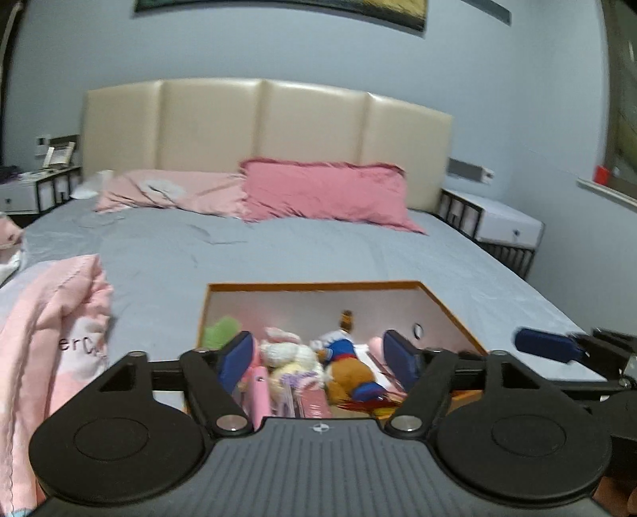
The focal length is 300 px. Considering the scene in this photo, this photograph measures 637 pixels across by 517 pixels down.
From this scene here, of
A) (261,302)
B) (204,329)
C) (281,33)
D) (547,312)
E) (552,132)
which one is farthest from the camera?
(552,132)

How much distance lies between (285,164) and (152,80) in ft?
2.659

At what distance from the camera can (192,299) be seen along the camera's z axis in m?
0.516

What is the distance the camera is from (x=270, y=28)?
1.048m

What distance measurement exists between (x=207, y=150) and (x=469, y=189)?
1407mm

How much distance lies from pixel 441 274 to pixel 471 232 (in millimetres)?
611

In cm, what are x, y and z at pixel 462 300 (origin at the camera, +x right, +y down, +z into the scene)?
(33.8, 8.0, 64.4)

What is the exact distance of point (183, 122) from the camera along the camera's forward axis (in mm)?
1122

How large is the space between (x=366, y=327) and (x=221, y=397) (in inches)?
15.25

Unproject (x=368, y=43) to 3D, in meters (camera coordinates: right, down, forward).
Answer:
(0.235, -1.076, 1.133)

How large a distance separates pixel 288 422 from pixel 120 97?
5.075 feet

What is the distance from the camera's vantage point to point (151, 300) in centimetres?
48.8

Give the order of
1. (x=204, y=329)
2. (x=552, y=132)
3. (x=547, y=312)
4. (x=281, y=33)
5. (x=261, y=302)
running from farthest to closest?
(x=552, y=132)
(x=281, y=33)
(x=547, y=312)
(x=261, y=302)
(x=204, y=329)

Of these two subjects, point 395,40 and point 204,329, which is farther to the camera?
point 395,40

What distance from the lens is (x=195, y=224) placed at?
2.880 ft

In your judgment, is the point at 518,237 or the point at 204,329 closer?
the point at 204,329

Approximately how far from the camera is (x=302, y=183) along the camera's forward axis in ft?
3.727

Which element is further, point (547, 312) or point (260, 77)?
point (260, 77)

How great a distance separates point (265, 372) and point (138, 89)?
139.7 cm

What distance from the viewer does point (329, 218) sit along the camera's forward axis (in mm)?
1088

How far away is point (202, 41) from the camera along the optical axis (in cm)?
102.5

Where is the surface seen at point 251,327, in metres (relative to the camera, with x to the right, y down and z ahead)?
(-0.092, 0.082, 0.386)

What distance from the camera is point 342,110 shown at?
3.951 feet
